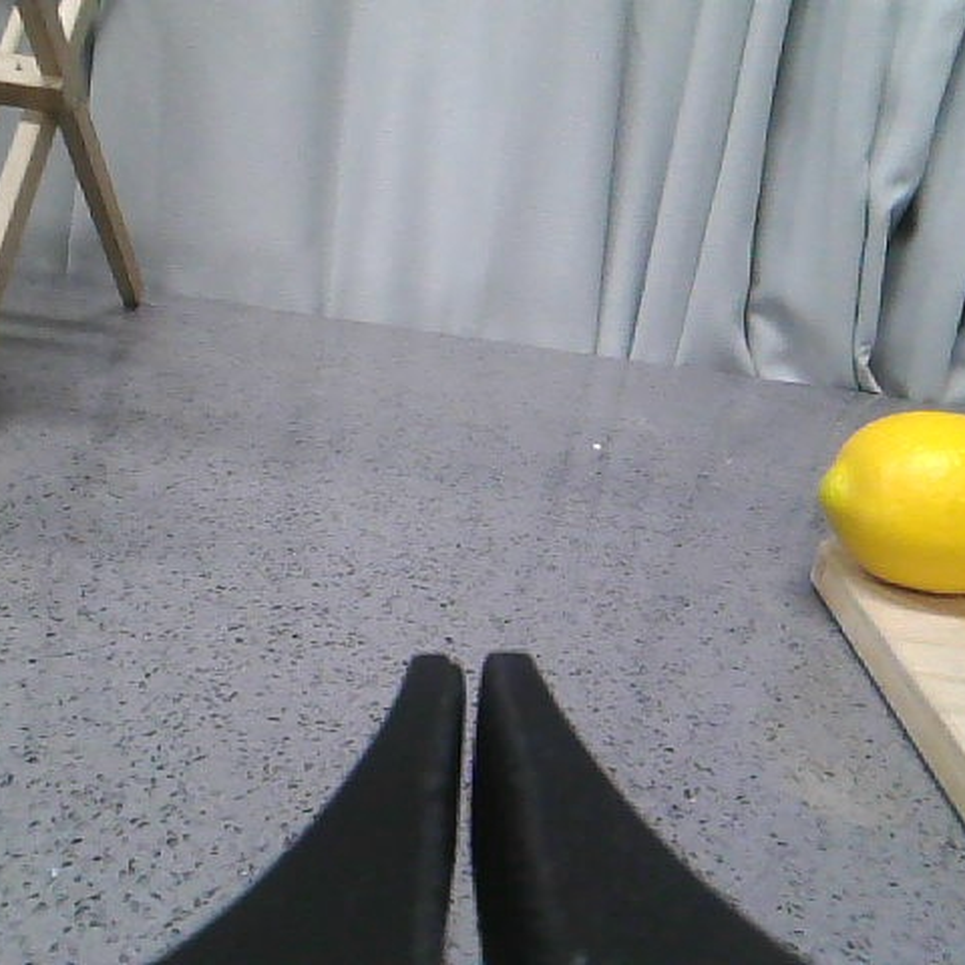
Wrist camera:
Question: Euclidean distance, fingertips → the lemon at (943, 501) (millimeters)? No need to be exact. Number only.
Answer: 267

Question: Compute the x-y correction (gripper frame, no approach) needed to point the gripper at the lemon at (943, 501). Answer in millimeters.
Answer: 160 to the right, 63 down

